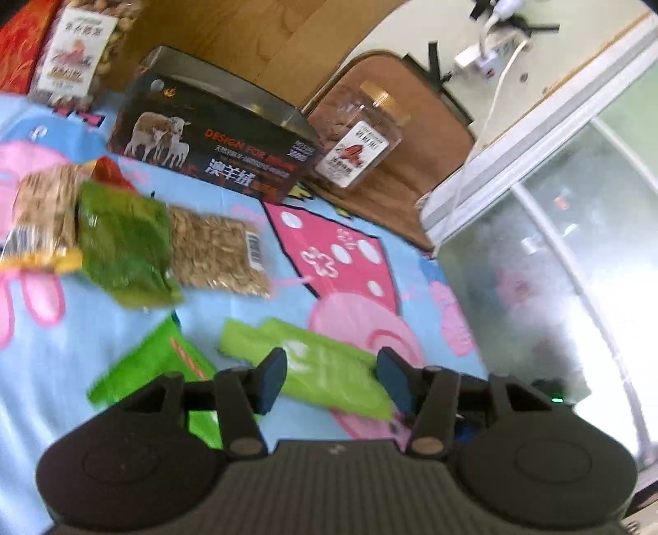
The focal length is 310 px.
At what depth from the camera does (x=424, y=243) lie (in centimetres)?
58.5

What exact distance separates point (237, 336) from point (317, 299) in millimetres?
102

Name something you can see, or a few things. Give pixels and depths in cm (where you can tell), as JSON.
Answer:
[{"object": "light green snack pouch", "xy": [317, 371]}, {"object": "brown mat", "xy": [415, 136], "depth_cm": 51.1}, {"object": "dark green bag", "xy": [121, 247], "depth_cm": 14.2}, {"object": "gold lid", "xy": [379, 98], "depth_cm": 35.4}, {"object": "cartoon-printed sheet", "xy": [247, 305], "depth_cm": 21.5}, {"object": "barcode", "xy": [254, 250], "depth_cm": 24.6}]

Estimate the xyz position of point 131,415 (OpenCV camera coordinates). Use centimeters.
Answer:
(-5.3, 3.4, 6.1)

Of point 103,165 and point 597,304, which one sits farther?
point 597,304

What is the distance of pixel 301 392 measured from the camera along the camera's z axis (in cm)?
18.9

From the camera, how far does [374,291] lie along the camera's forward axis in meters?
0.353

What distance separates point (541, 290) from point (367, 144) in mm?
433

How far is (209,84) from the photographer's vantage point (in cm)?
27.3

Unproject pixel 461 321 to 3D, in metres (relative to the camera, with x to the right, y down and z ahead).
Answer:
(0.222, 0.069, 0.511)

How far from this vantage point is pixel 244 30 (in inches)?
11.35

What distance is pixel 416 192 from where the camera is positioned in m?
0.653

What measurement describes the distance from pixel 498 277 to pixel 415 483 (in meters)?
0.621

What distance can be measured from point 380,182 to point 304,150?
1.069 feet

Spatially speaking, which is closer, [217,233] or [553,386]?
[217,233]

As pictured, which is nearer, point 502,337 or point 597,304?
point 597,304

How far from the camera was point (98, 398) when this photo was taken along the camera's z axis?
10.3 centimetres

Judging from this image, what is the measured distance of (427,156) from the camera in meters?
0.565
